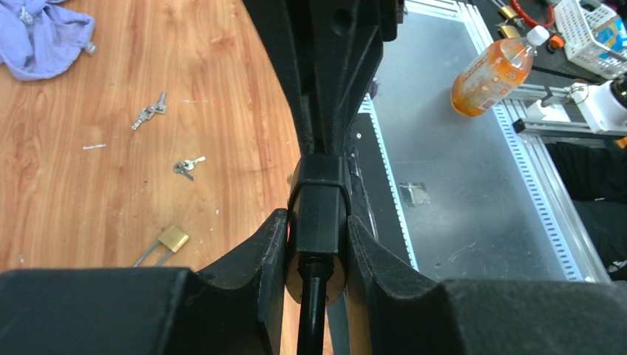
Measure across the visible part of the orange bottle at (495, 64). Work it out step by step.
True size ≈ 9.3 cm
Opposite edges: (483, 52), (517, 86)
Apparent size = √((517 - 483)² + (86 - 52)²) = 48 px
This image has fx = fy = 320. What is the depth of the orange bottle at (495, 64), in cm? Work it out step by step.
Distance from the camera = focal length · true size / apparent size = 320 · 9.3 / 48 = 62.0 cm
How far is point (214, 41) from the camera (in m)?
0.57
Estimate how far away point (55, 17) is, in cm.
47.6
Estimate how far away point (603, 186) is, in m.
0.87
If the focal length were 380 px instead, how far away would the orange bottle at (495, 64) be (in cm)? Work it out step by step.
Distance from the camera = focal length · true size / apparent size = 380 · 9.3 / 48 = 73.6 cm
